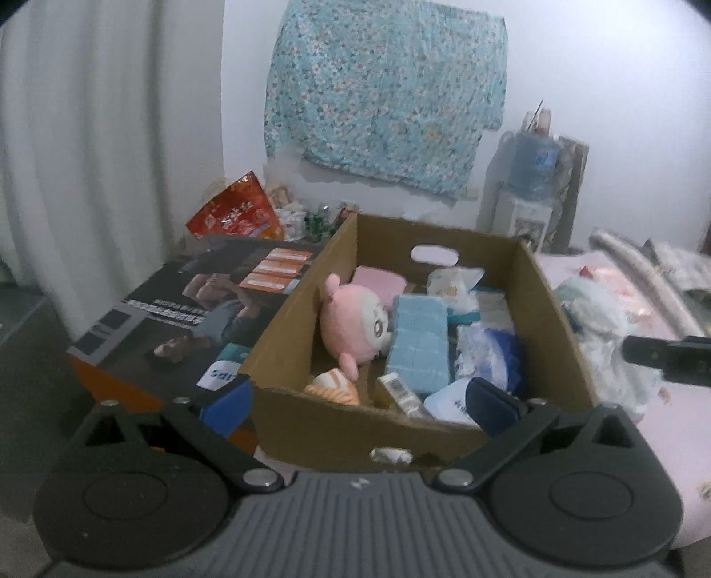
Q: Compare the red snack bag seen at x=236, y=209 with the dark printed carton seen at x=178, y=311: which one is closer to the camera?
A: The dark printed carton.
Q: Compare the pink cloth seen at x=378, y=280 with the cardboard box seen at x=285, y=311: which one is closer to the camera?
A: The cardboard box.
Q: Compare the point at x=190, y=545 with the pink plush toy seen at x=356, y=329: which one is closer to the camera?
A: The point at x=190, y=545.
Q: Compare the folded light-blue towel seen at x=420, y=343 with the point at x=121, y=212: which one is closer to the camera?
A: The folded light-blue towel seen at x=420, y=343.
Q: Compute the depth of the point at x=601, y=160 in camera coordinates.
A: 1.556 m.
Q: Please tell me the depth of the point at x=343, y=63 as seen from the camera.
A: 1.495 m.
